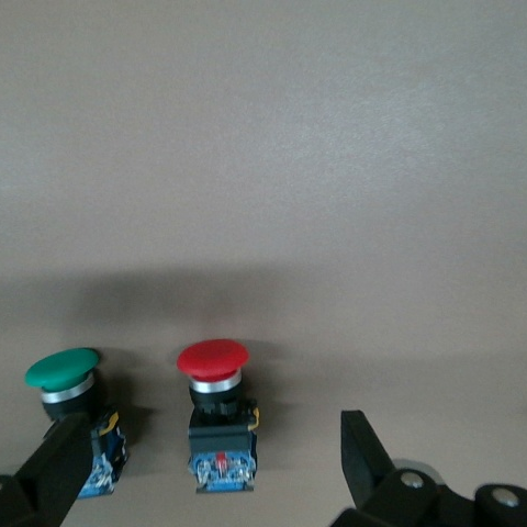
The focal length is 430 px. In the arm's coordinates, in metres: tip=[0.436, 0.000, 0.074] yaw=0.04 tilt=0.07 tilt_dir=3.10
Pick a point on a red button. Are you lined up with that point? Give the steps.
Red button: at (217, 413)
Spot straight below the gripper: (229, 369)
Error right in the image ~ -0.007 m
Error up in the image ~ -0.026 m
Image right, in the arm's axes = (cos(yaw), sin(yaw)) = (cos(0.04), sin(0.04)) = (0.999, 0.040)
Image up, in the arm's axes = (-sin(yaw), cos(yaw)) = (-0.040, 0.999)
Move = error right * image right + error up * image up = -0.007 * (0.999, 0.040) + (-0.026) * (-0.040, 0.999) = (-0.006, -0.026) m
New position = tip + move = (0.436, 0.000) + (-0.006, -0.026) = (0.430, -0.026) m
Distance to move = sqrt((-0.006)**2 + (-0.026)**2) = 0.027 m
Lined up (within 0.02 m)? 0.027 >= 0.02, so no
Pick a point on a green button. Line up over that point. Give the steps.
Green button: at (66, 390)
Spot straight below the gripper: (229, 369)
Error right in the image ~ -0.089 m
Error up in the image ~ -0.013 m
Image right, in the arm's axes = (cos(yaw), sin(yaw)) = (cos(0.04), sin(0.04)) = (0.999, 0.040)
Image up, in the arm's axes = (-sin(yaw), cos(yaw)) = (-0.040, 0.999)
Move = error right * image right + error up * image up = -0.089 * (0.999, 0.040) + (-0.013) * (-0.040, 0.999) = (-0.088, -0.017) m
New position = tip + move = (0.436, 0.000) + (-0.088, -0.017) = (0.348, -0.017) m
Distance to move = sqrt((-0.088)**2 + (-0.017)**2) = 0.090 m
Lined up to begin with (within 0.02 m)? 0.090 >= 0.02, so no
